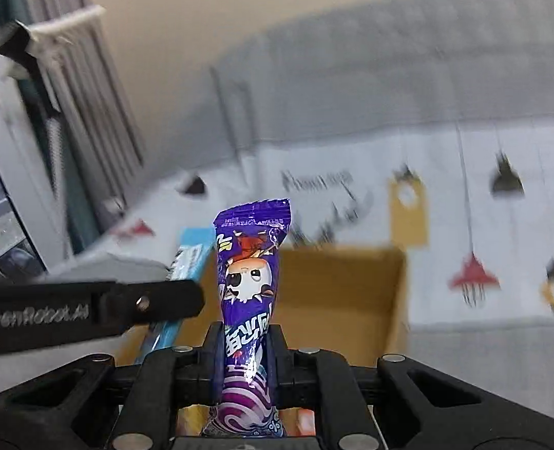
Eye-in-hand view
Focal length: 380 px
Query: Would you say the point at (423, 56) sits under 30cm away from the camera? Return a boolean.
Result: False
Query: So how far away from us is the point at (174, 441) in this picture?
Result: Roughly 5.6cm.
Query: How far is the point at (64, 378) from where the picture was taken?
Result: Roughly 7.4cm.
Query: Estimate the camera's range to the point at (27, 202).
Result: Roughly 103.6cm.
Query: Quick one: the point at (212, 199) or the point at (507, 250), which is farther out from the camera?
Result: The point at (212, 199).
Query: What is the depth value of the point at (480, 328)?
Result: Roughly 45.7cm.
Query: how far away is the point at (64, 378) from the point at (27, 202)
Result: Roughly 121.7cm.
